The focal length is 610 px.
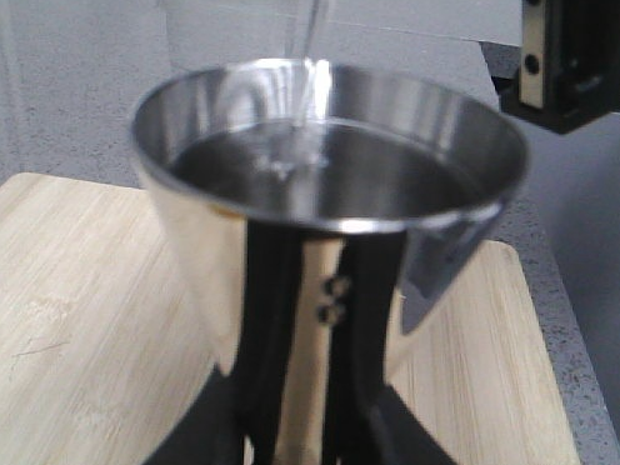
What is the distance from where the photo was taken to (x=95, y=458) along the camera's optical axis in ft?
0.67

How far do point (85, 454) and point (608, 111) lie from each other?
184mm

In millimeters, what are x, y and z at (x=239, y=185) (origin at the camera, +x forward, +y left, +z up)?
(104, 12, 8)

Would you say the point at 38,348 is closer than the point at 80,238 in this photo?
Yes

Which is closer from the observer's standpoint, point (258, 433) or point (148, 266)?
point (258, 433)

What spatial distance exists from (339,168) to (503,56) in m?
0.69

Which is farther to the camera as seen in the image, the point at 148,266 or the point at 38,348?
the point at 148,266

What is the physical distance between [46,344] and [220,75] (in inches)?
6.94

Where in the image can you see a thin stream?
(315,41)

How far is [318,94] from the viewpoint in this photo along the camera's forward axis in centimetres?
11.4

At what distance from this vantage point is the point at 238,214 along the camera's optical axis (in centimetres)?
6.5

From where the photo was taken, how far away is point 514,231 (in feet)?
1.26

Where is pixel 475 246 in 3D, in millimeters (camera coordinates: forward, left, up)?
(81, -22, -2)

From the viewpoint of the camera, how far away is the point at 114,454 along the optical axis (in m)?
0.21

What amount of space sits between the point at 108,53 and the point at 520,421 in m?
0.48

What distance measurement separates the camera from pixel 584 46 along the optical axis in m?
0.13

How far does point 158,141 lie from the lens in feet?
0.32

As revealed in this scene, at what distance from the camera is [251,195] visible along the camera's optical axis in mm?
104
